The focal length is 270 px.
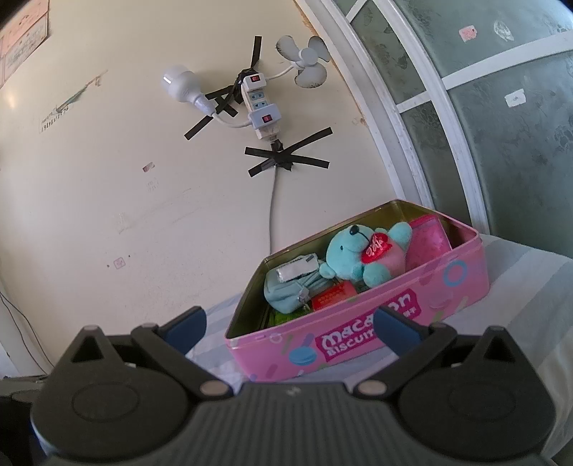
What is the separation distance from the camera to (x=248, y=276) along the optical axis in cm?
60.1

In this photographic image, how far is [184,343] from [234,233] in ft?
1.60

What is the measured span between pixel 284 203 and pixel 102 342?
53.6cm

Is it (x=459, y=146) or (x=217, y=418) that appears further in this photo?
(x=459, y=146)

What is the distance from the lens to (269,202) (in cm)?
57.7

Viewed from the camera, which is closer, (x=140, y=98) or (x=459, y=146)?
(x=459, y=146)

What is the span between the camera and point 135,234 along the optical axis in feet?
1.76

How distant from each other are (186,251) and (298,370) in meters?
0.42

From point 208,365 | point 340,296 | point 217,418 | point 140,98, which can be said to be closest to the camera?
point 217,418

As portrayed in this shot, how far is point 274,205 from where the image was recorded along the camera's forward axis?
580 millimetres

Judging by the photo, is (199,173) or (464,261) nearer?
(464,261)

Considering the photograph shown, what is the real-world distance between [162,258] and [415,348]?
59.5 cm

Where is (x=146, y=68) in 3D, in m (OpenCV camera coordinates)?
(-0.360, -0.448, 0.459)

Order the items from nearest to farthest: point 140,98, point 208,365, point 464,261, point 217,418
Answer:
point 217,418
point 464,261
point 208,365
point 140,98

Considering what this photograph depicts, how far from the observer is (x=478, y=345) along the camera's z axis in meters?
0.07

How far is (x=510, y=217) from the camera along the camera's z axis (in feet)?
1.05

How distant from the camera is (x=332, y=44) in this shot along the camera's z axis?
0.49m

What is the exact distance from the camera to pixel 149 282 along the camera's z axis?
565 millimetres

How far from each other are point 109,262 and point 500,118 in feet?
2.68

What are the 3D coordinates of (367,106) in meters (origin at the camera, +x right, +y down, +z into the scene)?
(0.168, -0.336, 0.531)

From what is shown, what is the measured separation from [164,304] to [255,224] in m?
0.29

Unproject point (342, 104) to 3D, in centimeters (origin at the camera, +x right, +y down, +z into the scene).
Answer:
(11.6, -35.3, 55.9)

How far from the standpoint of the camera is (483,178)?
0.35 meters
